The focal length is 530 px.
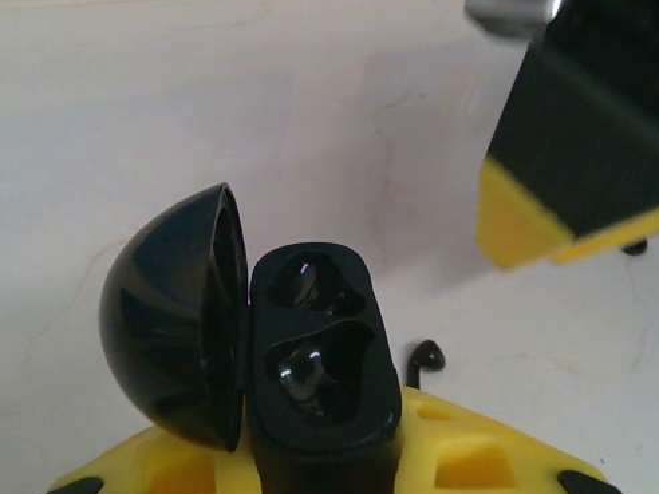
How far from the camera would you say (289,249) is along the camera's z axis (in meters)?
0.10

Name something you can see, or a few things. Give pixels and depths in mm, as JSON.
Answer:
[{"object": "charging case", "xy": [320, 364], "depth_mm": 80}]

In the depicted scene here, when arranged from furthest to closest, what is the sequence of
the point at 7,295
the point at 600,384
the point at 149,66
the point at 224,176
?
the point at 149,66 → the point at 224,176 → the point at 600,384 → the point at 7,295

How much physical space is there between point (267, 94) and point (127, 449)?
1.205 ft

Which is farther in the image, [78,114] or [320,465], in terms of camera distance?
[78,114]

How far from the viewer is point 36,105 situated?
1.144 feet

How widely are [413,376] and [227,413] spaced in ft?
0.64

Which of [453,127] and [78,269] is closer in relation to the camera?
[78,269]

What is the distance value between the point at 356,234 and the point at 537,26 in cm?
15.4

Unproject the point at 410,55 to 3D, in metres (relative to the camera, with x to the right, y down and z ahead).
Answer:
(0.078, -0.185, 0.502)

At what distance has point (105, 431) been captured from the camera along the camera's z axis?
21.3 centimetres

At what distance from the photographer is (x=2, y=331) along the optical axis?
234 millimetres

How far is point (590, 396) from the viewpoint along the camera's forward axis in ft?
0.88

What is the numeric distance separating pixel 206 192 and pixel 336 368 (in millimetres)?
35

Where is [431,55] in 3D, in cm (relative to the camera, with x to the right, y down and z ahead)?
(10.1, -18.8, 51.0)

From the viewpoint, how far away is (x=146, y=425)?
21.8 cm

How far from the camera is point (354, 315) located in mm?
87

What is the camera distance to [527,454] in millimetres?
70
